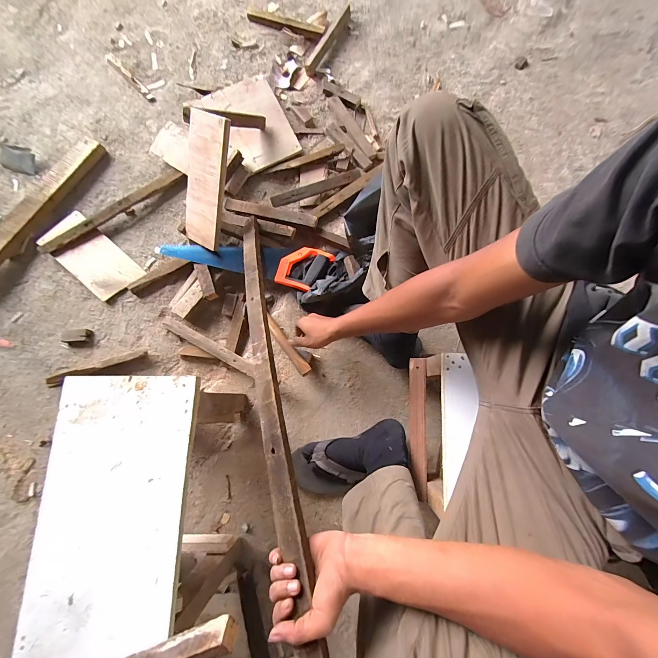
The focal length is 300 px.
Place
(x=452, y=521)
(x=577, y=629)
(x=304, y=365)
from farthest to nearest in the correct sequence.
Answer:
1. (x=304, y=365)
2. (x=452, y=521)
3. (x=577, y=629)

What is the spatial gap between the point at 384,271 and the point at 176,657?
0.600 metres

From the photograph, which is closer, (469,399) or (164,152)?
(469,399)

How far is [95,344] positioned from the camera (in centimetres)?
77.5

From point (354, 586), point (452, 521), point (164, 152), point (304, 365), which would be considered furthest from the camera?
point (164, 152)

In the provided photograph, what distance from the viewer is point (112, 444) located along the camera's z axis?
0.473 m

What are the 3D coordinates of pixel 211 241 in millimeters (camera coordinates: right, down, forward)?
(-295, -221, 754)

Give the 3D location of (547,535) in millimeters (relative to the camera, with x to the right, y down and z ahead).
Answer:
(255, 241, 350)

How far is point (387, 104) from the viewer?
89.4 cm

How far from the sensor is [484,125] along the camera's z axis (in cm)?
38.1

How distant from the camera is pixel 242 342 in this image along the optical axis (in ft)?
2.520

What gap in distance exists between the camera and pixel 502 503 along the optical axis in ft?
1.247

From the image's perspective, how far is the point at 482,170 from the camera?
38.6 cm

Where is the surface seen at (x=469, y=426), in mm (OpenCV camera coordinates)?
(237, 164, 505)

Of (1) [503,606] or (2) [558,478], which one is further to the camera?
(2) [558,478]

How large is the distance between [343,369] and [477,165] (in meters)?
0.507

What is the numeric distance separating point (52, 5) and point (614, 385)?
181.2 cm

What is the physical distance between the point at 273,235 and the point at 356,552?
2.287 feet

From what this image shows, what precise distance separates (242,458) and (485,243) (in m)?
0.668

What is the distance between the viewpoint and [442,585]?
0.318 meters

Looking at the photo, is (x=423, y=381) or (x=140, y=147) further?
(x=140, y=147)

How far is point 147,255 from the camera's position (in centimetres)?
83.1

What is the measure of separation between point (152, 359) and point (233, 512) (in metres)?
0.419
